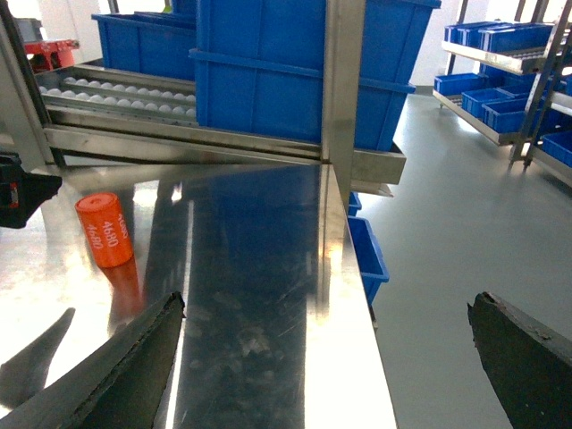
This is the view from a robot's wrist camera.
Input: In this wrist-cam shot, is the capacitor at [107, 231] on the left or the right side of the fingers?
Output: left
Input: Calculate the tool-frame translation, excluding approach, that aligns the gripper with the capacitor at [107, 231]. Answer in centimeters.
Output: left: 23.4 cm and down: 15.3 cm
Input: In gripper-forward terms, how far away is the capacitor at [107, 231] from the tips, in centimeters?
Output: 28.0 cm
